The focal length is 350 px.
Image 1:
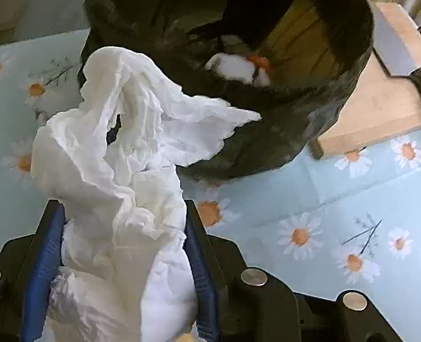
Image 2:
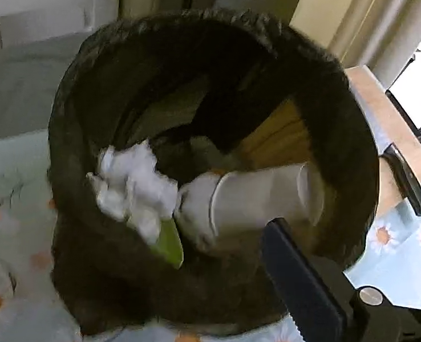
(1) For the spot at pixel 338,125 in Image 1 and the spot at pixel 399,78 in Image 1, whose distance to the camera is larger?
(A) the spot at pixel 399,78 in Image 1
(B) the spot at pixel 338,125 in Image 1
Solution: (A)
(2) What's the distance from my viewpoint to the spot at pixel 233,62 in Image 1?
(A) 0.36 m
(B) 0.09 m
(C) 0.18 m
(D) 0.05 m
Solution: (A)
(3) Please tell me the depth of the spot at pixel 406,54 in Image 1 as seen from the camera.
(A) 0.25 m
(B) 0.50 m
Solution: (B)
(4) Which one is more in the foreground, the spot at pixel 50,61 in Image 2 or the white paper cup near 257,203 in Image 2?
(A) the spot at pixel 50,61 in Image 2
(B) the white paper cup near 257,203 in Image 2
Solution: (B)
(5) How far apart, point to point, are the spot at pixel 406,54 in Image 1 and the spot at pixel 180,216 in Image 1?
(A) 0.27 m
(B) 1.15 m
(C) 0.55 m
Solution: (C)
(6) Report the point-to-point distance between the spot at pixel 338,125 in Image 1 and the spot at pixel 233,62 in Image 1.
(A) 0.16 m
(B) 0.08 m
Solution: (A)
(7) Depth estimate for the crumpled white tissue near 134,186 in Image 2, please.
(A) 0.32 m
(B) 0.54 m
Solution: (A)
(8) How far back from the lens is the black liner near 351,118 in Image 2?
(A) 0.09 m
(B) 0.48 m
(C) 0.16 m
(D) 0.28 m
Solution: (D)
